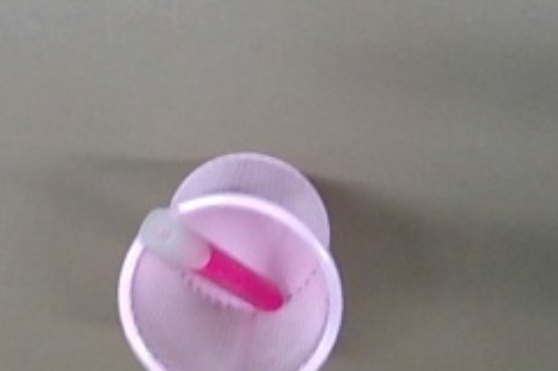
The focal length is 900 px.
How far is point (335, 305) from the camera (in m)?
0.35
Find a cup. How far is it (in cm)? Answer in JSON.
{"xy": [231, 344], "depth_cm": 41.6}
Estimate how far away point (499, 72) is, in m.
0.42
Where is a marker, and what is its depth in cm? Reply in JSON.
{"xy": [227, 270], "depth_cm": 39.6}
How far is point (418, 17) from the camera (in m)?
0.43
